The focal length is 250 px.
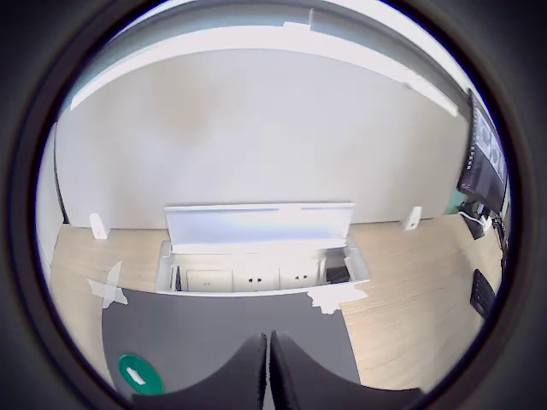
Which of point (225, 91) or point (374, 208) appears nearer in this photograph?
point (225, 91)

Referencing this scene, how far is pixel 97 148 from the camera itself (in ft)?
0.793

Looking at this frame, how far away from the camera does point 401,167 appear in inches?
13.77

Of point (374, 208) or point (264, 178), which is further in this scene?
point (374, 208)

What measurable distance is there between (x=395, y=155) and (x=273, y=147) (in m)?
0.196

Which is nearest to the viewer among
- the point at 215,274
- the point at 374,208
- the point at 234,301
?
the point at 234,301

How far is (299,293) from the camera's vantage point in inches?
13.11

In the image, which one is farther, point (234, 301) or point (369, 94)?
point (234, 301)

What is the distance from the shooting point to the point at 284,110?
0.268m

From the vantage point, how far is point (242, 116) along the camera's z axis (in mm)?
267

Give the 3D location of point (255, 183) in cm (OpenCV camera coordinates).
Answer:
(-2.8, -4.0, 33.9)

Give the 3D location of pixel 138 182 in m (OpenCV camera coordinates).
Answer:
(-0.209, -0.045, 0.307)

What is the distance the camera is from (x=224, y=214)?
358 millimetres

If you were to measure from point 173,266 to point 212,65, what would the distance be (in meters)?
0.310

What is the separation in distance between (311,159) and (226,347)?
27.8 cm

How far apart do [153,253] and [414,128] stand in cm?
48.2

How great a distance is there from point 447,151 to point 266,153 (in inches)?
14.37

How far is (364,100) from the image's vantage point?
0.262 metres

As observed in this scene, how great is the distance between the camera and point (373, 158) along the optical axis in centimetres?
33.2

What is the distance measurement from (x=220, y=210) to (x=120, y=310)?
246 millimetres

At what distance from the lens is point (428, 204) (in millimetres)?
433

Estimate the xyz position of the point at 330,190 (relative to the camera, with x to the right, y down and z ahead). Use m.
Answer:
(0.083, -0.032, 0.367)

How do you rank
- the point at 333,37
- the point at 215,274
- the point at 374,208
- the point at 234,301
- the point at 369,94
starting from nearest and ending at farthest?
1. the point at 333,37
2. the point at 369,94
3. the point at 234,301
4. the point at 215,274
5. the point at 374,208
